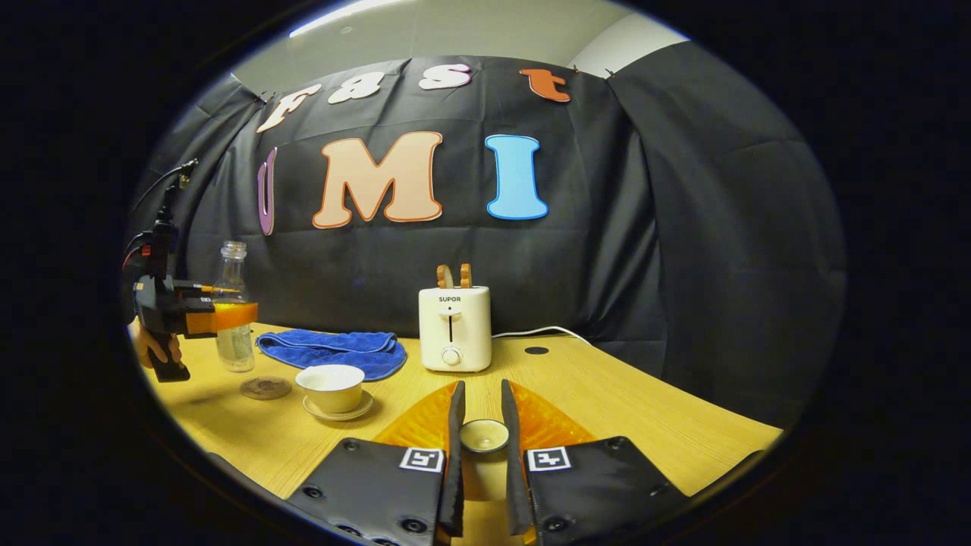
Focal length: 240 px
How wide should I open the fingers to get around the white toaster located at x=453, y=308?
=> 13.2 cm
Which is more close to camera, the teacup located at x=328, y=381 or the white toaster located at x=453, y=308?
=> the teacup
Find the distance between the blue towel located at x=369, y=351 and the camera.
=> 47.1 cm
